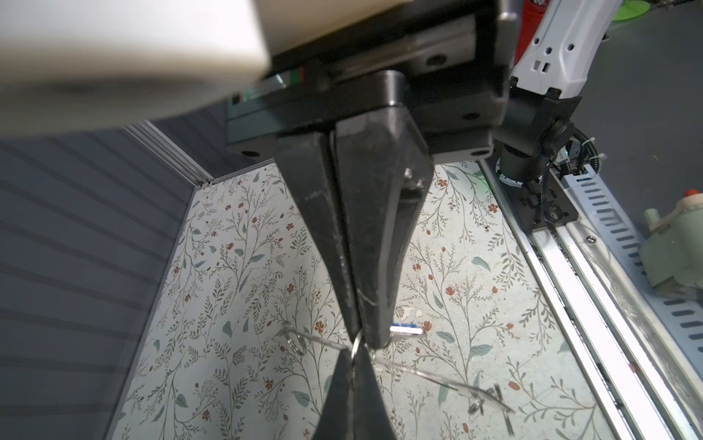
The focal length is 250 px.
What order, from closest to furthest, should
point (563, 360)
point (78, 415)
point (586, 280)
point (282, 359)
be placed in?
point (563, 360)
point (586, 280)
point (282, 359)
point (78, 415)

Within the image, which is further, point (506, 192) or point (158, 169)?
point (158, 169)

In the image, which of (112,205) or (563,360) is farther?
(112,205)

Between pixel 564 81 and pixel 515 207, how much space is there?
0.551 ft

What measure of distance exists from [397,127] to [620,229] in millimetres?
424

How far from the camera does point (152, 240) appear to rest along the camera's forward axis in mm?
600

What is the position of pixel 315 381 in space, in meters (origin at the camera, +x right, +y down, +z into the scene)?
(-0.053, 0.216, 0.355)

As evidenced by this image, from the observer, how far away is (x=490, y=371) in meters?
0.295

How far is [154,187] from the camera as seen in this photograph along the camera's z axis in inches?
24.94

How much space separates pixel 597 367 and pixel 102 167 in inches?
35.14

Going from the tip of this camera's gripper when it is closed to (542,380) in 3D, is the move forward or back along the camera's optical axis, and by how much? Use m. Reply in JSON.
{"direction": "forward", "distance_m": 0.182}

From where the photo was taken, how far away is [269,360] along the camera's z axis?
39.2cm

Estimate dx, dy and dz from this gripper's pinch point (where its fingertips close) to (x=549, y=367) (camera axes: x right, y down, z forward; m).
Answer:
(0.225, 0.106, 0.185)

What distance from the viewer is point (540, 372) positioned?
28.0 cm

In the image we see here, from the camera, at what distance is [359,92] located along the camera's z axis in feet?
0.233

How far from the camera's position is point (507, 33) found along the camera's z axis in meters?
0.061

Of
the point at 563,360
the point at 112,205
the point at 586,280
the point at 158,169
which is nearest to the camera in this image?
the point at 563,360

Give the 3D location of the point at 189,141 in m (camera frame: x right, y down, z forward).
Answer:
(-0.445, -0.201, 0.674)

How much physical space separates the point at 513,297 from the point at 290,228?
1.311ft

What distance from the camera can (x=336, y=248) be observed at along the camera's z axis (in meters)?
0.086

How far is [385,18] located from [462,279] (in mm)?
352

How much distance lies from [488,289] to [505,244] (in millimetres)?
70

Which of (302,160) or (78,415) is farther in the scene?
(78,415)

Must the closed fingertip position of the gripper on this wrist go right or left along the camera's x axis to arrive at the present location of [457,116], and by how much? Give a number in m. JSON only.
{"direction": "right", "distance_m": 0.040}

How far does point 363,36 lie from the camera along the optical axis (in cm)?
6.9

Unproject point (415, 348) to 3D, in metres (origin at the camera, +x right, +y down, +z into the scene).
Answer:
(0.086, 0.162, 0.333)

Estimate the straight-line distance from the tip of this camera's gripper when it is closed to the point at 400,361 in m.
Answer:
0.278
